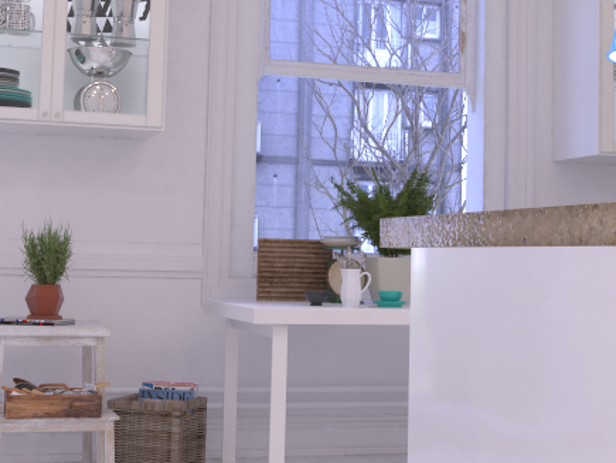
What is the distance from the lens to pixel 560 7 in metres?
5.45

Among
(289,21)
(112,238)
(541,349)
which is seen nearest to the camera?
(541,349)

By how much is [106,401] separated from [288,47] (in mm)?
1720

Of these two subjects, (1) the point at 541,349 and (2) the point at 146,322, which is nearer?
(1) the point at 541,349

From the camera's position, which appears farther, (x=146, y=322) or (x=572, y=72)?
(x=572, y=72)

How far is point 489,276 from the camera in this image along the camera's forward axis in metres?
1.57

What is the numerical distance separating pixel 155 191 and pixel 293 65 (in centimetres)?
83

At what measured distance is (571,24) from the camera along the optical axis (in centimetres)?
536

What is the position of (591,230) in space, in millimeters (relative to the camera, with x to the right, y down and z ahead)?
(301, -2, 1333)

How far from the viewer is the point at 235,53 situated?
5115 mm

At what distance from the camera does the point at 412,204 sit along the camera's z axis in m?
4.68

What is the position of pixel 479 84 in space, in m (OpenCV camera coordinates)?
(0.76, -0.65, 5.50)

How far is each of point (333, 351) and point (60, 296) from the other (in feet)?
4.25

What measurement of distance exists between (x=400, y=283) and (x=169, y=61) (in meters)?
1.30

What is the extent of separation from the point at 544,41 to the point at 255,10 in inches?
51.7

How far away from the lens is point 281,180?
861cm

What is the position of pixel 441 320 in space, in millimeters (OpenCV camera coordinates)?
(181, 120, 1711)

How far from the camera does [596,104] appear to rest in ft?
16.9

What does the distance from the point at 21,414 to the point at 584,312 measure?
2995 mm

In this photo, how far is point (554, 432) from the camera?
4.60 feet

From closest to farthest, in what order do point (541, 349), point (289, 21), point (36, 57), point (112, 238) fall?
point (541, 349)
point (36, 57)
point (112, 238)
point (289, 21)

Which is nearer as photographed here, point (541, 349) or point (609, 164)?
point (541, 349)

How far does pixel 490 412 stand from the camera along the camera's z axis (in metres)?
1.56
